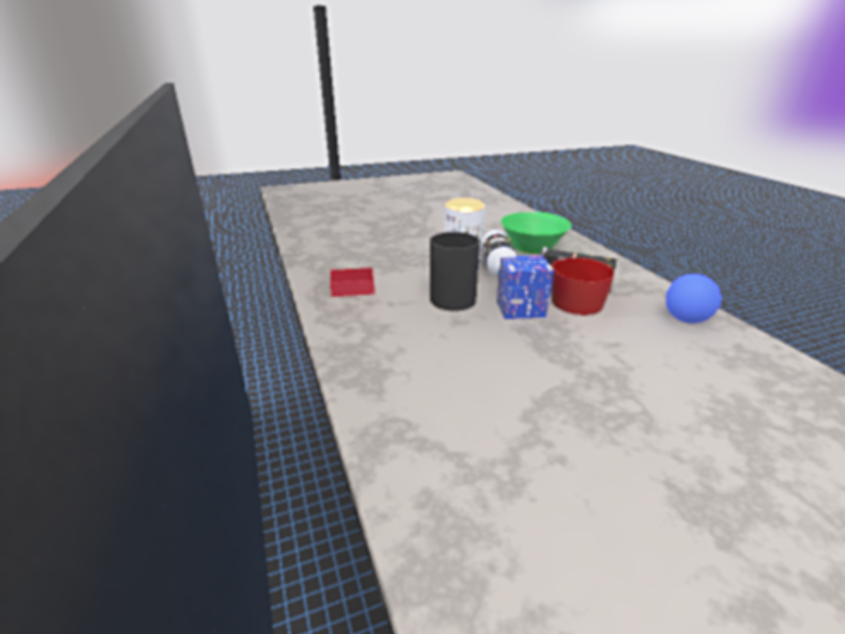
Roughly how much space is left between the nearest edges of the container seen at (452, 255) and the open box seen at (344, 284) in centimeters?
approx. 8.9 cm
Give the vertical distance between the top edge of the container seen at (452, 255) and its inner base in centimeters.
approx. 9.6 cm
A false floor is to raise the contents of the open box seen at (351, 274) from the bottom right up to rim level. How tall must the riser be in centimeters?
approx. 2.5 cm
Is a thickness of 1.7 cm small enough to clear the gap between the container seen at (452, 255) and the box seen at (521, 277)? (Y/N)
Y
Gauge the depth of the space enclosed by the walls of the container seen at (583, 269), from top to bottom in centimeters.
approx. 5.6 cm
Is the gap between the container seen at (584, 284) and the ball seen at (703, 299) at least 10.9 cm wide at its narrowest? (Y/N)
N
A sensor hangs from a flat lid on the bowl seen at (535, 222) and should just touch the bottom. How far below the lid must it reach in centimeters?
approx. 4.8 cm
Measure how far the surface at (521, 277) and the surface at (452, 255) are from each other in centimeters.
approx. 10.3 cm
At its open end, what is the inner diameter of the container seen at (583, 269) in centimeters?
approx. 9.0 cm
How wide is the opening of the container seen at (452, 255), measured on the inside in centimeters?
approx. 6.8 cm
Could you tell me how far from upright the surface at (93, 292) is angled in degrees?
approx. 0 deg
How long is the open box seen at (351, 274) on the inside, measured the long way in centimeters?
approx. 6.7 cm
